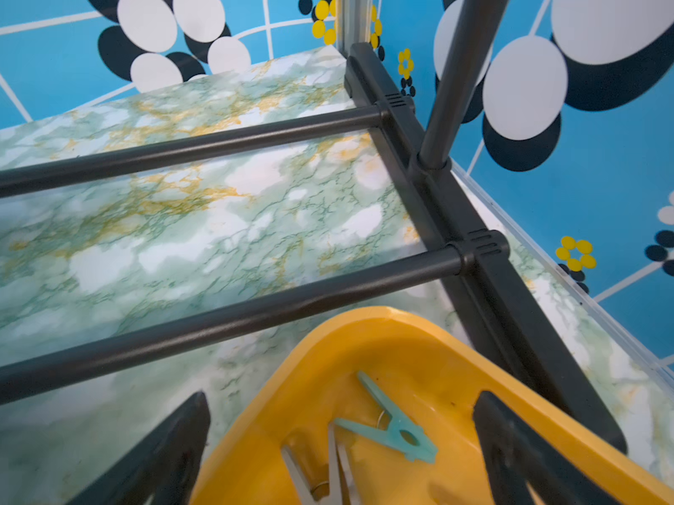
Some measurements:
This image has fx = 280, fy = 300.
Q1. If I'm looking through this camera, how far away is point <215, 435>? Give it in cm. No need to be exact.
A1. Depth: 17 cm.

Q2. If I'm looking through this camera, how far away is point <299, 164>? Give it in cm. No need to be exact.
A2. Depth: 28 cm.

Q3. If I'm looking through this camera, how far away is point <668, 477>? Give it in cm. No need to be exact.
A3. Depth: 16 cm.

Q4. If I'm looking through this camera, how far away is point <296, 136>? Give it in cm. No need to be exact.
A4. Depth: 27 cm.

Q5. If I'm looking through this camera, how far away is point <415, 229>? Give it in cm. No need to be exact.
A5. Depth: 25 cm.

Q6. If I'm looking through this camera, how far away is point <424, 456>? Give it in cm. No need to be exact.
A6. Depth: 15 cm.

